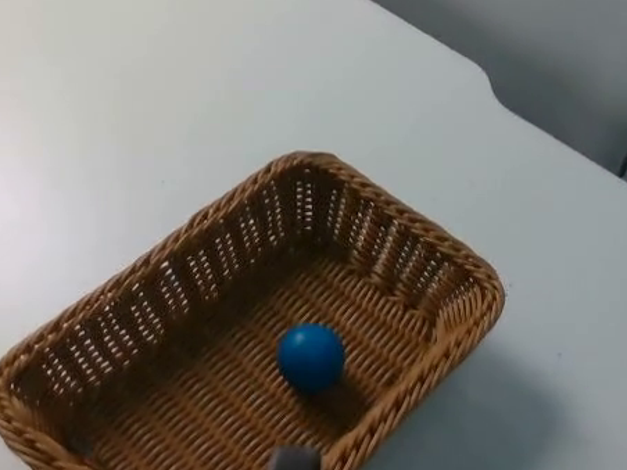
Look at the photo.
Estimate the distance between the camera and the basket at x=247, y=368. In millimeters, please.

564

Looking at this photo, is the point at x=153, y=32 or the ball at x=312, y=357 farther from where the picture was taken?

point at x=153, y=32

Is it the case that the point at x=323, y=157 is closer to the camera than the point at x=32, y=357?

no

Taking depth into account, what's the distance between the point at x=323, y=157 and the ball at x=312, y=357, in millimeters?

160

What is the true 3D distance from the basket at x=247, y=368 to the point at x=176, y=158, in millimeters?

218

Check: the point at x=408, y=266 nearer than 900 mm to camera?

yes

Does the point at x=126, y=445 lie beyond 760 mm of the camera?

no

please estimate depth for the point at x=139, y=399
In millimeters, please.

543

